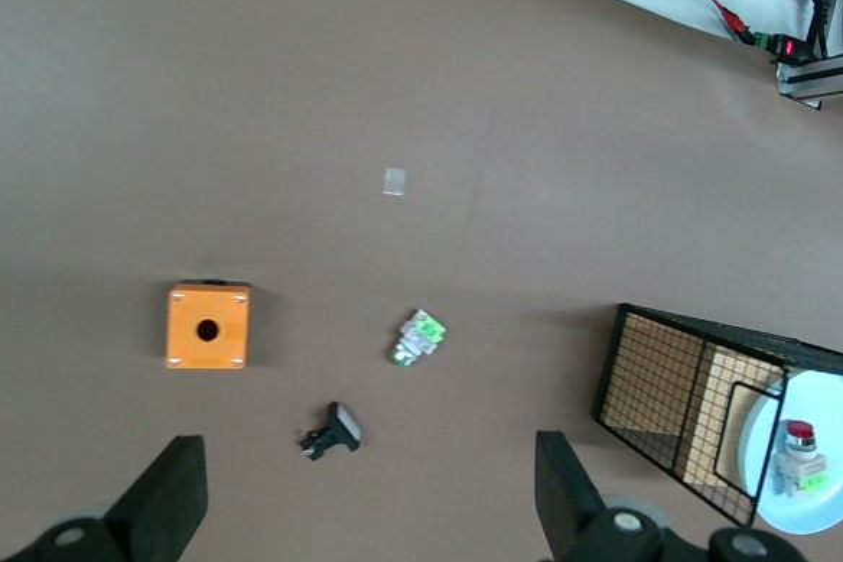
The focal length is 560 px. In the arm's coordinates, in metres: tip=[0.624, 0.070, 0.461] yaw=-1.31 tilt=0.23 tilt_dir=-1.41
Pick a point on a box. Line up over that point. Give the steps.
Box: pixel (210, 327)
Where the gripper would land: (303, 247)
Gap right in the image ≈ -0.096 m
Gap up in the image ≈ -0.066 m
Image right, in the arm's axes = (cos(yaw), sin(yaw)) = (cos(-1.31), sin(-1.31)) = (0.258, -0.966)
Image up, in the arm's axes = (-sin(yaw), cos(yaw)) = (0.966, 0.258)
Move = gap right × image right + gap up × image up = -0.096 × (0.258, -0.966) + (-0.066) × (0.966, 0.258) = (-0.089, 0.076) m
Goal = tip + move = (0.624, 0.070) + (-0.089, 0.076) = (0.535, 0.146) m
Length of the move = √((-0.089)² + 0.076²) = 0.117 m
Already lined up (within 0.02 m)? 0.117 ≥ 0.02, so no
